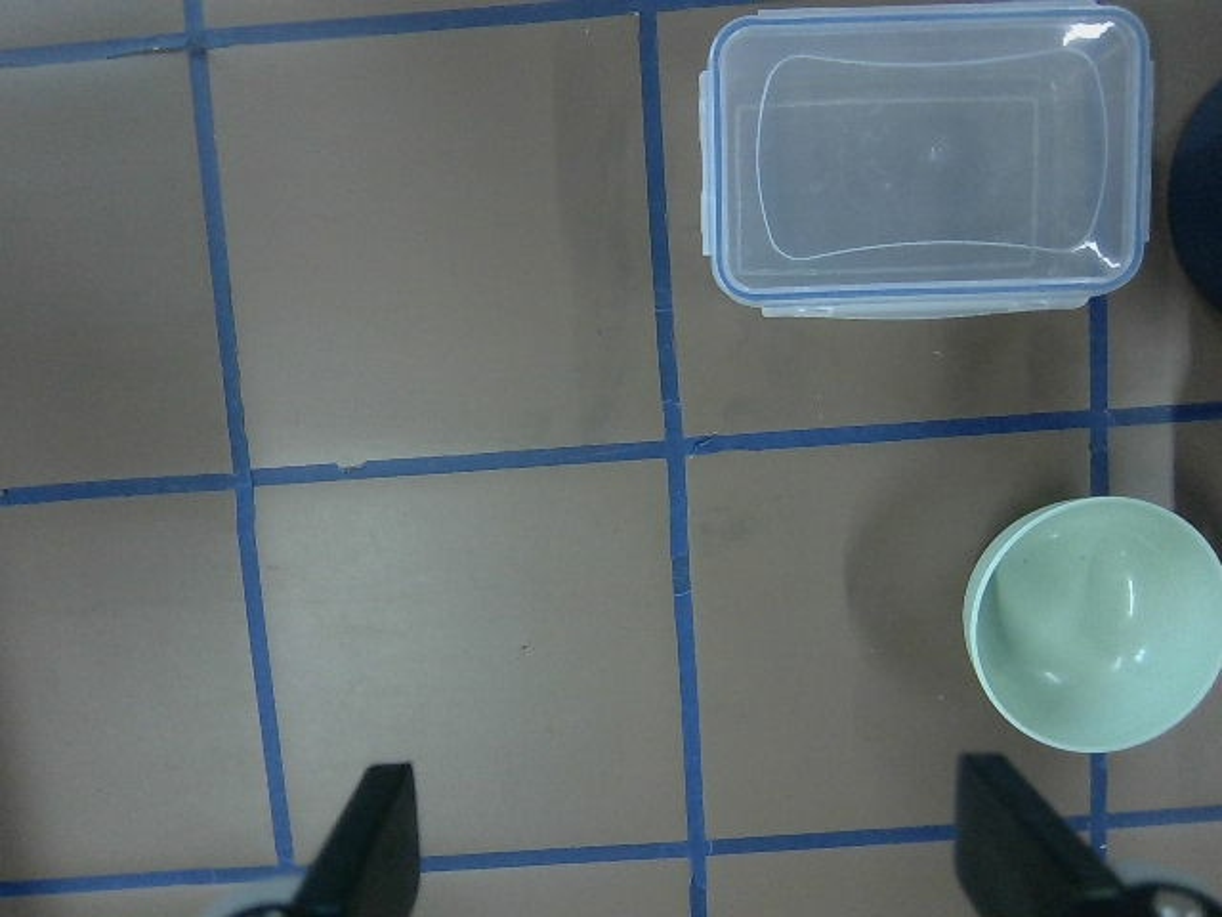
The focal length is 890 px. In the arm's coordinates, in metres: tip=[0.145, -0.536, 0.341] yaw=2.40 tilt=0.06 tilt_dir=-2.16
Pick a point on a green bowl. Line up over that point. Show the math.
Green bowl: pixel (1093, 606)
Going straight down, the gripper lands at: (644, 529)
Error right in the picture: about 0.255 m
Error up in the picture: about -0.050 m
Picture right, in the arm's axes = (cos(yaw), sin(yaw)) = (cos(2.40), sin(2.40)) = (-0.737, 0.675)
Picture up, in the arm's axes = (-sin(yaw), cos(yaw)) = (-0.675, -0.737)
Move = error right * picture right + error up * picture up = 0.255 * (-0.737, 0.675) + (-0.050) * (-0.675, -0.737) = (-0.154, 0.209) m
Goal = tip + move = (0.145, -0.536) + (-0.154, 0.209) = (-0.009, -0.327) m
Length of the move = sqrt((-0.154)^2 + 0.209^2) = 0.260 m
Lined up before moving (within 0.02 m)? 0.260 >= 0.02, so no
